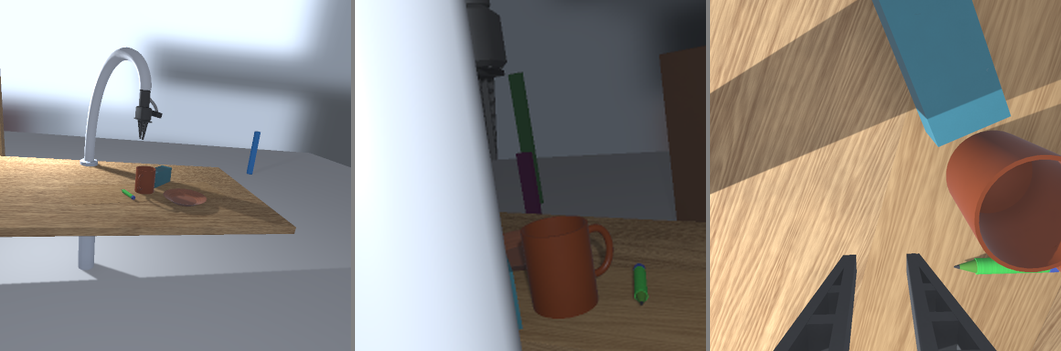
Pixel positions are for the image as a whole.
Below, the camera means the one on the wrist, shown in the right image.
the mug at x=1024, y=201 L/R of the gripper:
Right.
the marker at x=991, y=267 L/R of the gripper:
Right.
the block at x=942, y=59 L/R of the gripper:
Right.
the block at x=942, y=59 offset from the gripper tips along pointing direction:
13.2 cm.
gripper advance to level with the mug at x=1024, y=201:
18.7 cm.
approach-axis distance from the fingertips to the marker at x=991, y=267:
18.4 cm.
